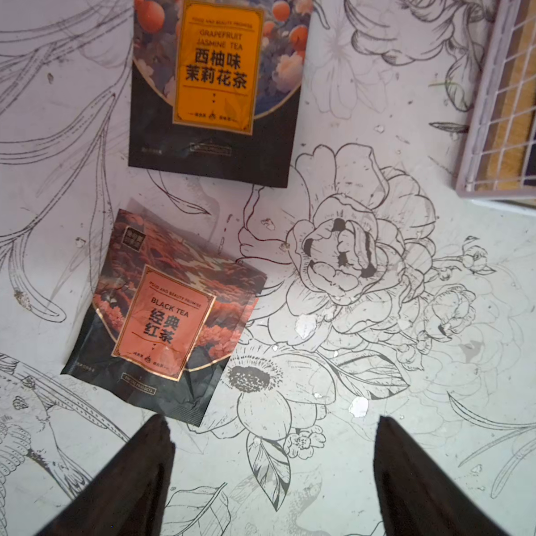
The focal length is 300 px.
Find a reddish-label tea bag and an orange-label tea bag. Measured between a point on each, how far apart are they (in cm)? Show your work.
Reddish-label tea bag: at (166, 315), depth ≈ 15.2 cm
Orange-label tea bag: at (214, 87), depth ≈ 13.8 cm
Offset across the image ≈ 10.4 cm
Depth offset = 15.2 - 13.8 = 1.4 cm
Total distance = √(offset across the image² + depth offset²) = √(10.4² + 1.4²) = 10.5 cm
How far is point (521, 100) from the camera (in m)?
0.136
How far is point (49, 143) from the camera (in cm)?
14.2
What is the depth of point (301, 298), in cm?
16.2
